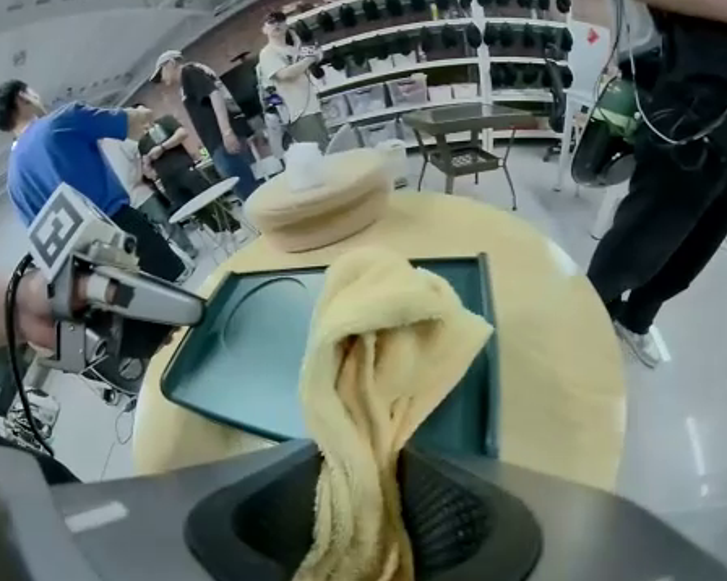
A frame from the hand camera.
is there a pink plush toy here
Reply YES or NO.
NO
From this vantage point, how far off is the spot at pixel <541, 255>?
Around 0.253 m
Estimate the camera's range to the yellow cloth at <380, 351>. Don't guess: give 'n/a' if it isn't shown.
Around 0.096 m
